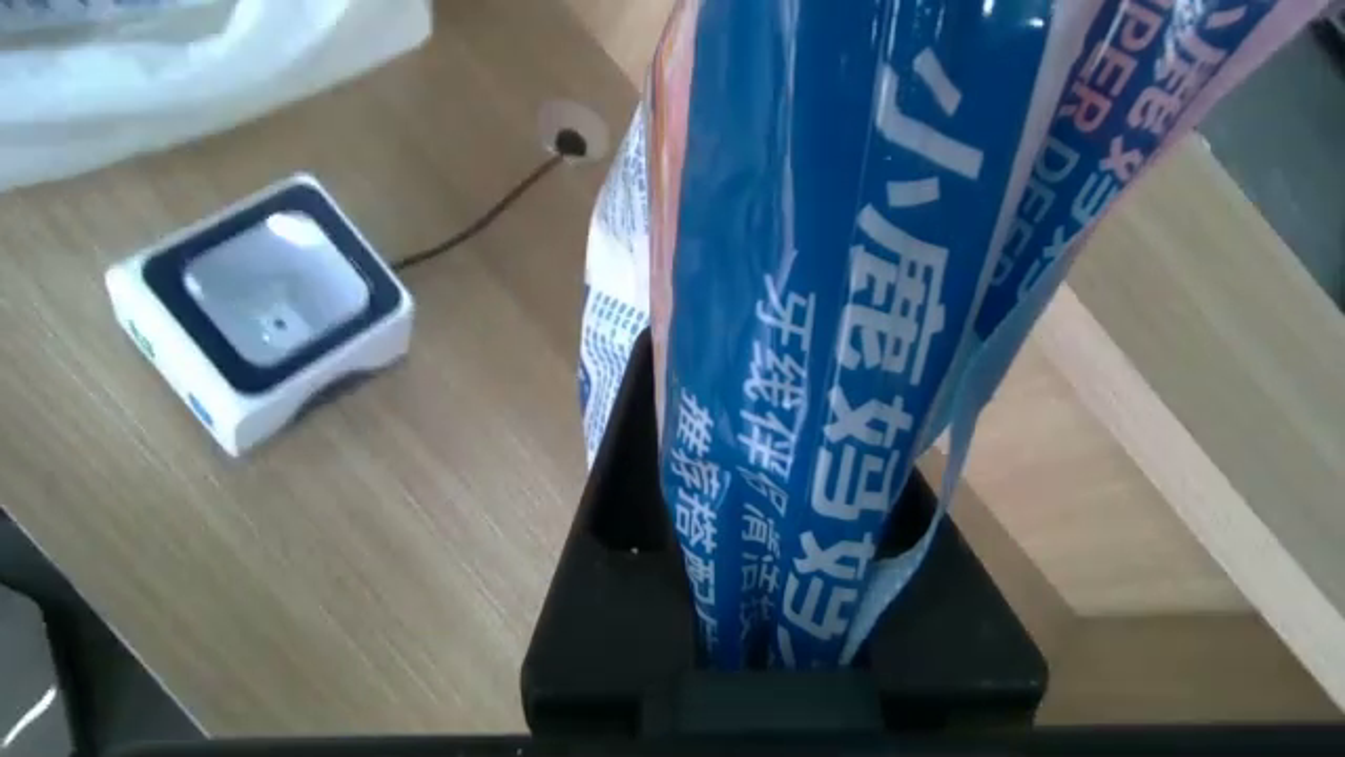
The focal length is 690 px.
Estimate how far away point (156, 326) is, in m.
0.32
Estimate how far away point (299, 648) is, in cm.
34.0
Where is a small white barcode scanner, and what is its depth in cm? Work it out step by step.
Pixel: (263, 308)
Endpoints: (158, 371), (367, 244)
Size in the image = sqrt((367 - 158)^2 + (371 - 244)^2) = 245 px
Physical size: about 11.8 cm
Depth = focal length * physical size / size in the image = 690 * 11.8 / 245 = 33.2 cm
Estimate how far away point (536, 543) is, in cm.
40.4
